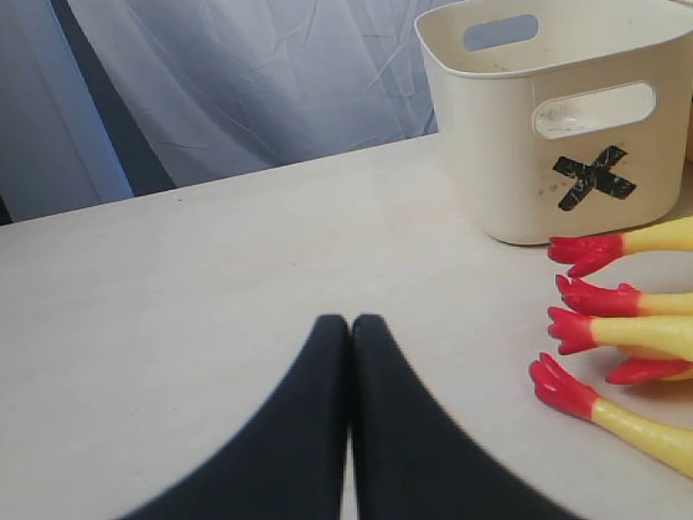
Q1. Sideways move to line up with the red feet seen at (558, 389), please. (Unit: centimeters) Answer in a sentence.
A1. To line the gripper up with the red feet seen at (558, 389), it needs to move 10.9 centimeters to the right.

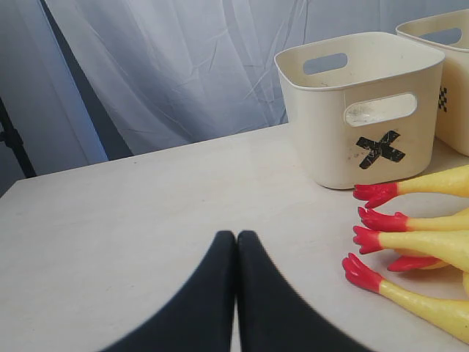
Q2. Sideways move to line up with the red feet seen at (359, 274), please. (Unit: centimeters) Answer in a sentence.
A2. To line the gripper up with the red feet seen at (359, 274), it needs to move 11.0 centimeters to the right.

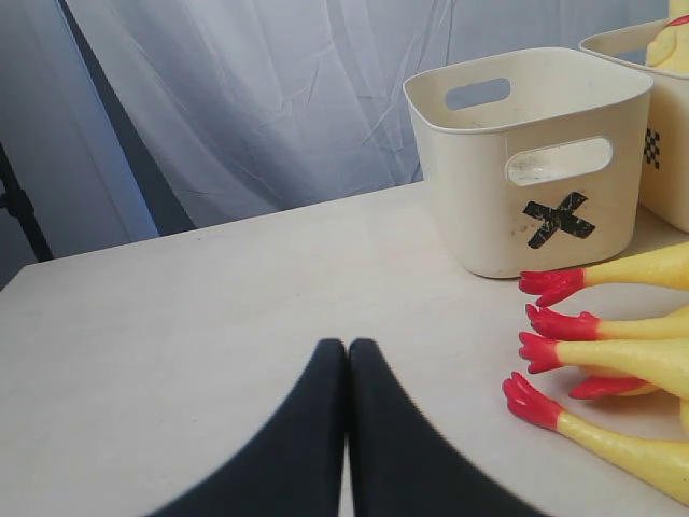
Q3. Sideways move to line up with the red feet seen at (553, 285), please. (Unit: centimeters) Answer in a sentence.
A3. To line the gripper up with the red feet seen at (553, 285), it needs to move 13.2 centimeters to the right.

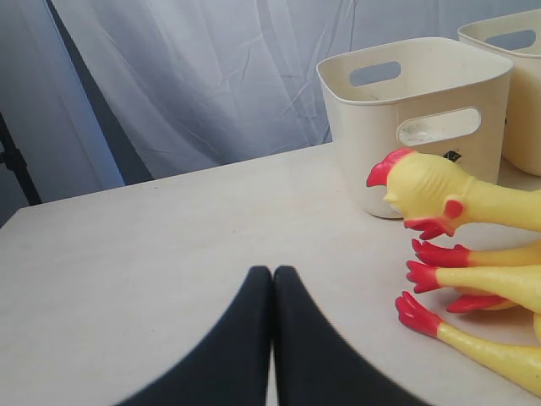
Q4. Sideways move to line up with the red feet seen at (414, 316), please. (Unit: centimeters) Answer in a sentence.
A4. To line the gripper up with the red feet seen at (414, 316), it needs to move 11.0 centimeters to the right.

